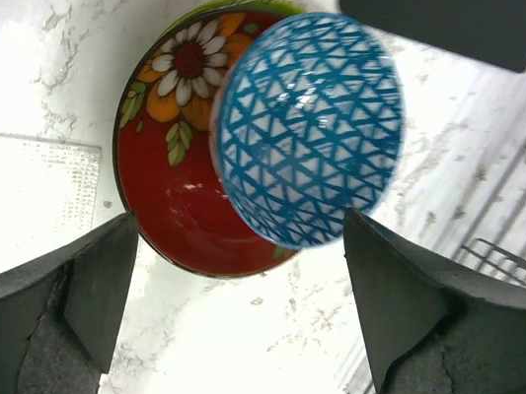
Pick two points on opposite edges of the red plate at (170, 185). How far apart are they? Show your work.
Physical size ~ 14.4 cm
Opposite edges: (195, 16), (208, 274)
Size in pixels = sqrt((208 - 195)**2 + (274 - 16)**2) = 258 px
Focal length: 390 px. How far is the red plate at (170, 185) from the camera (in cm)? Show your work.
Depth = focal length * physical size / size in pixels = 390 * 14.4 / 258 = 21.8 cm
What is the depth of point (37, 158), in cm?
21.8
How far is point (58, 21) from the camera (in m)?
0.203
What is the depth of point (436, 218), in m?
0.364
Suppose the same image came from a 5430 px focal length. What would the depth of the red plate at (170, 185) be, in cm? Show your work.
Depth = focal length * physical size / size in pixels = 5430 * 14.4 / 258 = 303.1 cm
